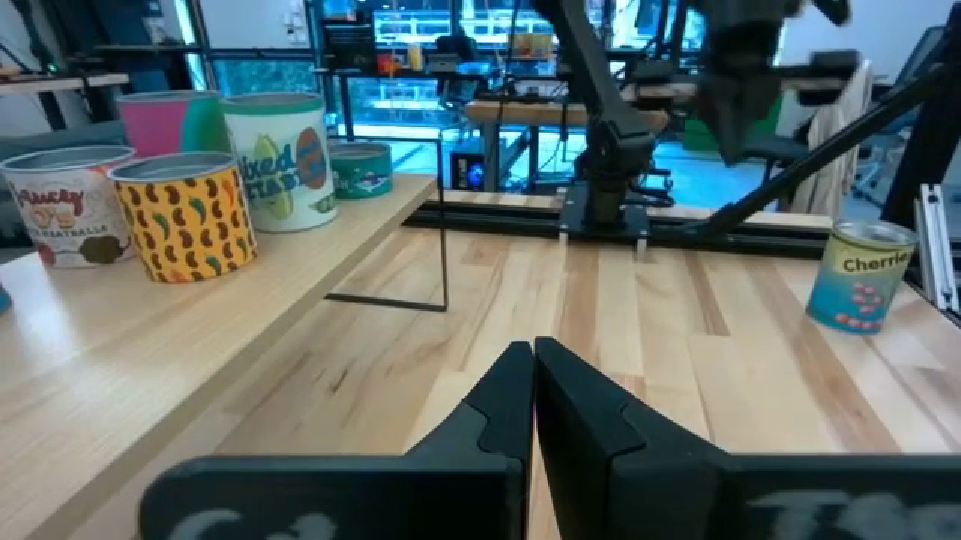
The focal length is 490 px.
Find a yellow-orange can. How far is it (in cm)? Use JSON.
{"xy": [177, 188], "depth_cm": 24.4}
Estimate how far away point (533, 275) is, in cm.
59.5
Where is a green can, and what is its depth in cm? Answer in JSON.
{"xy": [362, 164], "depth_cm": 38.6}
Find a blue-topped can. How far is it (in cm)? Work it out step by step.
Pixel: (868, 249)
Opposite edges: (843, 329), (879, 222)
Size in pixels = sqrt((879 - 843)**2 + (329 - 222)**2) = 113 px
Actual size ~ 10.8 cm
Distance from the camera = focal length * actual size / size in pixels = 490 * 10.8 / 113 = 46.8 cm
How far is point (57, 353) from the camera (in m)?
0.199
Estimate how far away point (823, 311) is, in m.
0.489
